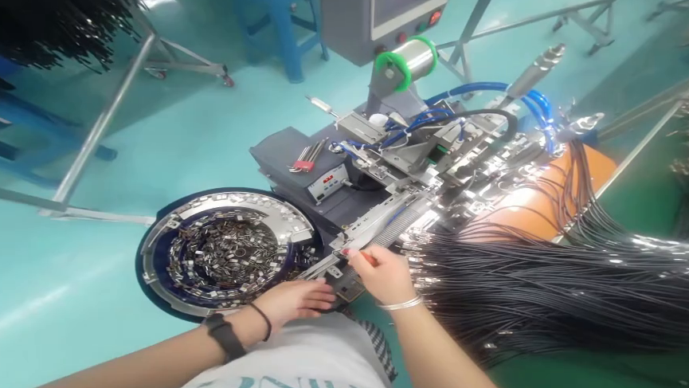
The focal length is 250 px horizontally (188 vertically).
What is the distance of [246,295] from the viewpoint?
377 mm

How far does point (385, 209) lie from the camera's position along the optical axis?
47.9 centimetres

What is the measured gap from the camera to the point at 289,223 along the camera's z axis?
17.31 inches

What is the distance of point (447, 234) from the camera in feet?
1.525

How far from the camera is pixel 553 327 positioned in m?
0.340

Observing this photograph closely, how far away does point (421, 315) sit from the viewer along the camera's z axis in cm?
27.8

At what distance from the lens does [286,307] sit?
0.279 meters

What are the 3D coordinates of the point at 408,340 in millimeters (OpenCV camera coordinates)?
(77, 232, 264)

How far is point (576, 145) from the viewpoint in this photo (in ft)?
1.804

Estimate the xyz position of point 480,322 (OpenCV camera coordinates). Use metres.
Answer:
(0.226, 0.282, 0.363)

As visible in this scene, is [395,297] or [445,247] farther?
[445,247]

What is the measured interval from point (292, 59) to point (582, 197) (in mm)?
1734

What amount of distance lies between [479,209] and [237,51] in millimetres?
1885

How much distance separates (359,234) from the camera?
45.2 cm

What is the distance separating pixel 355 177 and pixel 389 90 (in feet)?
0.888

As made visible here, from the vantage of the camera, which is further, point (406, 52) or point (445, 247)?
point (445, 247)

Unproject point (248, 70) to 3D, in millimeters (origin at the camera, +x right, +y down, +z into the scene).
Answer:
(-560, -951, 1694)

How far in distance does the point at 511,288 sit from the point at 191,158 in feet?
6.273

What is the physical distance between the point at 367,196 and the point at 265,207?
0.281 metres

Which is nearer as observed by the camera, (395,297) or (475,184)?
(395,297)

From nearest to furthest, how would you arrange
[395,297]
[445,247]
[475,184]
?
[395,297], [445,247], [475,184]

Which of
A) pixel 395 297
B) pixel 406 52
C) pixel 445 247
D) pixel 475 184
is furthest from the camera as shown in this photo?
pixel 475 184

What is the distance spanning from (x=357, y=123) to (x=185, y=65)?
1.540 m
